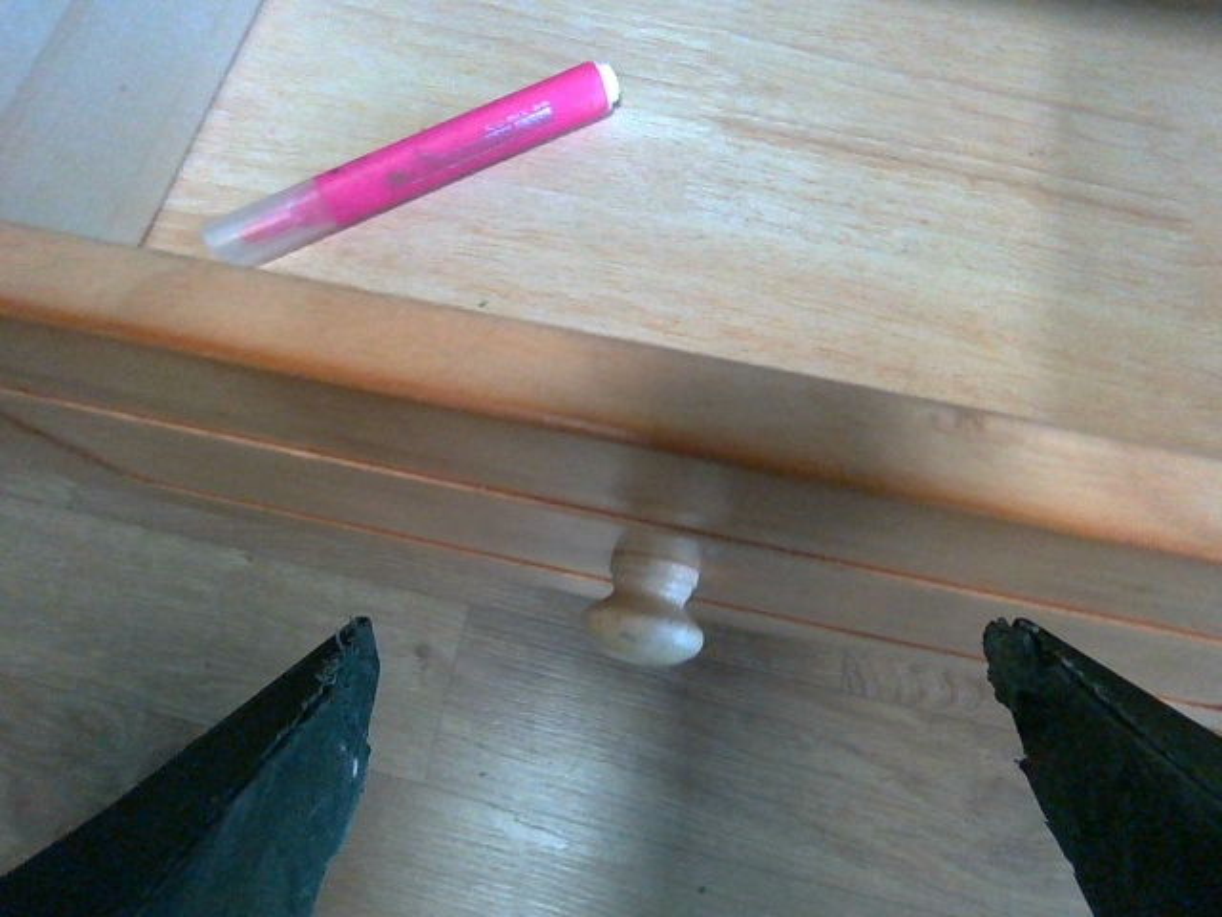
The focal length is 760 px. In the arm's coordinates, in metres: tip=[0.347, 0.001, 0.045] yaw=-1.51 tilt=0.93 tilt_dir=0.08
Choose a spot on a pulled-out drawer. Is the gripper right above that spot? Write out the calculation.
Pulled-out drawer: at (802, 438)
Where the gripper would land: (634, 759)
Gap right in the picture ≈ 0.014 m
Gap up in the picture ≈ 0.019 m
Picture right, in the arm's axes = (cos(yaw), sin(yaw)) = (cos(-1.51), sin(-1.51)) = (0.061, -0.998)
Picture up, in the arm's axes = (-sin(yaw), cos(yaw)) = (0.998, 0.061)
Move = gap right × picture right + gap up × picture up = 0.014 × (0.061, -0.998) + 0.019 × (0.998, 0.061) = (0.020, -0.013) m
New position = tip + move = (0.347, 0.001) + (0.020, -0.013) = (0.367, -0.012) m
Length of the move = √(0.020² + (-0.013)²) = 0.024 m
Lined up (within 0.02 m)? 0.024 ≥ 0.02, so no
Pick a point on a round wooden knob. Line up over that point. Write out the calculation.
Round wooden knob: at (646, 602)
Where the gripper would land: (634, 759)
Gap right in the picture ≈ -0.002 m
Gap up in the picture ≈ 0.014 m
Picture right, in the arm's axes = (cos(yaw), sin(yaw)) = (cos(-1.51), sin(-1.51)) = (0.061, -0.998)
Picture up, in the arm's axes = (-sin(yaw), cos(yaw)) = (0.998, 0.061)
Move = gap right × picture right + gap up × picture up = -0.002 × (0.061, -0.998) + 0.014 × (0.998, 0.061) = (0.014, 0.003) m
New position = tip + move = (0.347, 0.001) + (0.014, 0.003) = (0.361, 0.004) m
Length of the move = √(0.014² + 0.003²) = 0.014 m
Lined up to begin with (within 0.02 m)? 0.014 < 0.02, so yes
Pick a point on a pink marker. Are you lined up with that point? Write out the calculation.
Pink marker: at (411, 161)
Where the gripper would land: (634, 759)
Gap right in the picture ≈ -0.069 m
Gap up in the picture ≈ 0.148 m
Picture right, in the arm's axes = (cos(yaw), sin(yaw)) = (cos(-1.51), sin(-1.51)) = (0.061, -0.998)
Picture up, in the arm's axes = (-sin(yaw), cos(yaw)) = (0.998, 0.061)
Move = gap right × picture right + gap up × picture up = -0.069 × (0.061, -0.998) + 0.148 × (0.998, 0.061) = (0.143, 0.078) m
New position = tip + move = (0.347, 0.001) + (0.143, 0.078) = (0.490, 0.079) m
Length of the move = √(0.143² + 0.078²) = 0.163 m
Lined up (within 0.02 m)? 0.163 ≥ 0.02, so no
